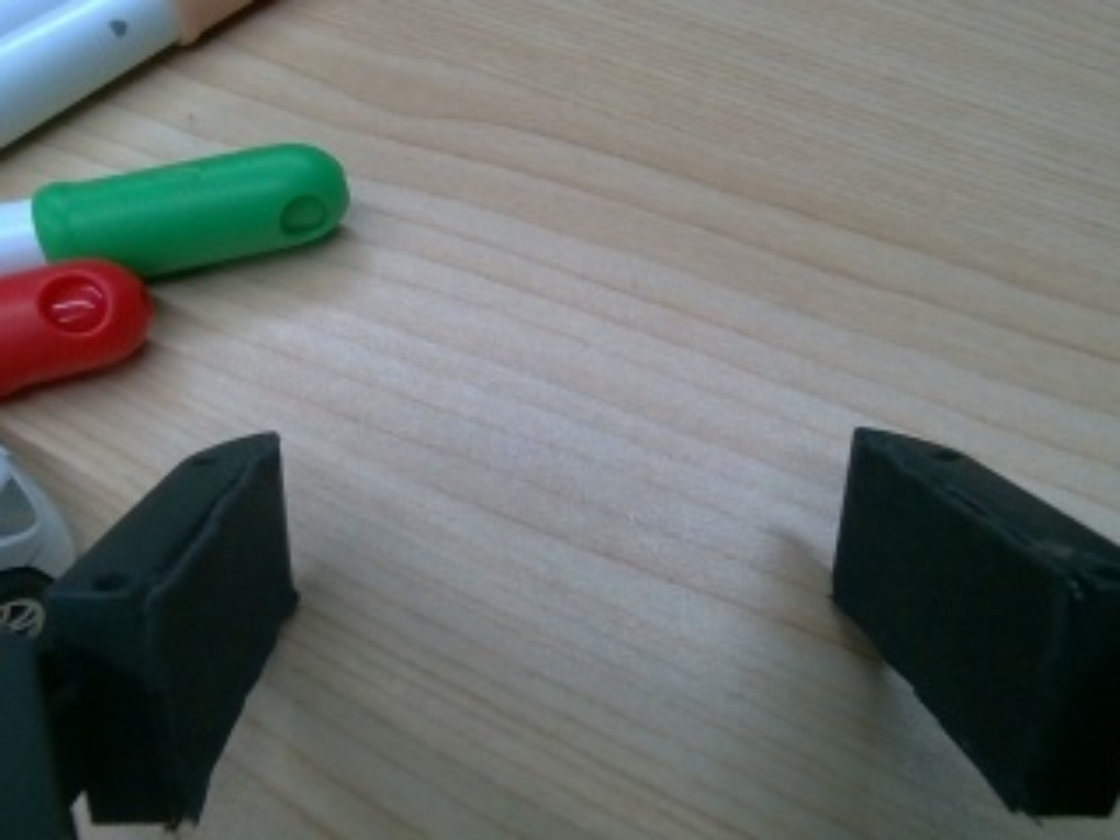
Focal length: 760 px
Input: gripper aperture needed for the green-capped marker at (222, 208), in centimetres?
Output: ~1.6 centimetres
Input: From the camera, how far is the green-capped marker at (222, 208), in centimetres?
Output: ~12.1 centimetres
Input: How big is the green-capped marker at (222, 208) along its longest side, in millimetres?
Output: ~47 millimetres
